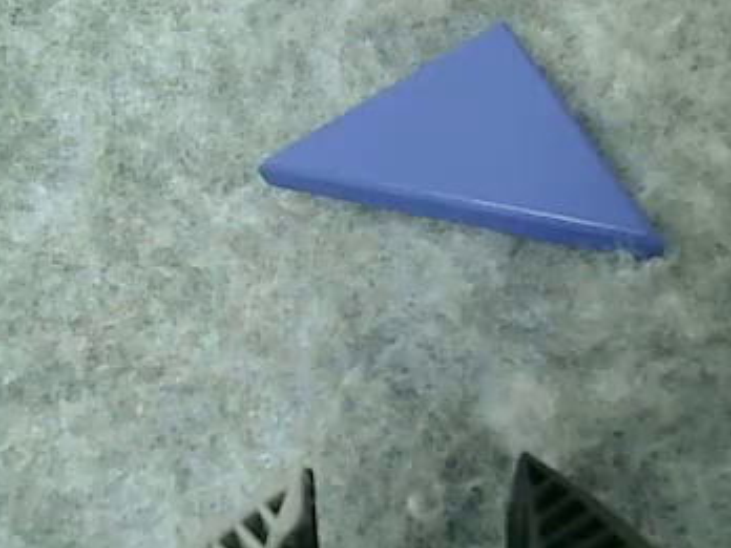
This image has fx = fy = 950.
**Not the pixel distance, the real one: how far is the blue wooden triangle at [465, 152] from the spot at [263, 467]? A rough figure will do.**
6 centimetres.

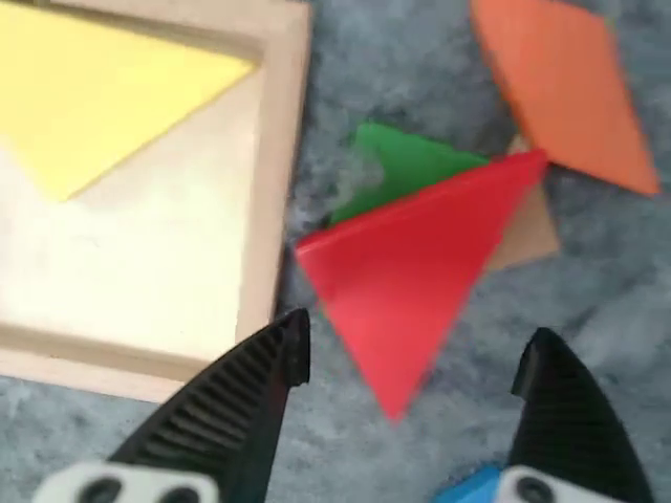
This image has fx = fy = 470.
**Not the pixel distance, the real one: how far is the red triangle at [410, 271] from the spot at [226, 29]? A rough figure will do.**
8 centimetres.

